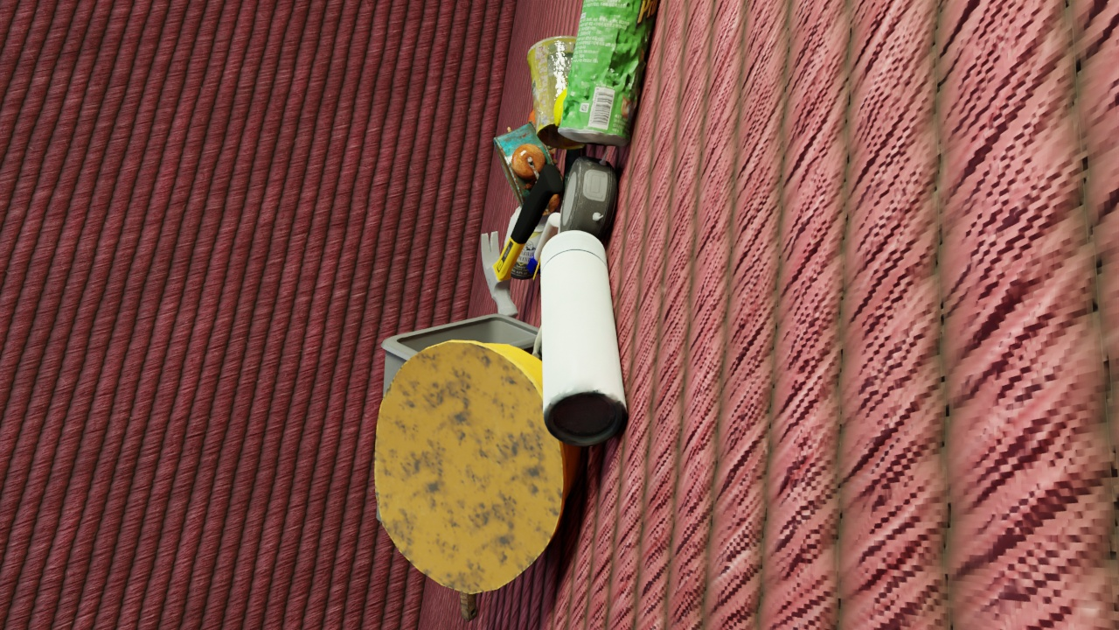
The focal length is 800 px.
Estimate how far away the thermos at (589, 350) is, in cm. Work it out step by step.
Edges: (562, 232), (590, 445)
Physical size across the line of sight: about 19.0 cm
Size in the image = sqrt((590 - 562)^2 + (445 - 232)^2) = 215 px
Distance from the camera = focal length * physical size / size in the image = 800 * 19.0 / 215 = 70.7 cm
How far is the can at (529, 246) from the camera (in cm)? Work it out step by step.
Edges: (544, 212), (526, 279)
Physical size across the line of sight: about 10.5 cm
Size in the image = sqrt((544 - 526)^2 + (279 - 212)^2) = 69 px
Distance from the camera = focal length * physical size / size in the image = 800 * 10.5 / 69 = 121.7 cm
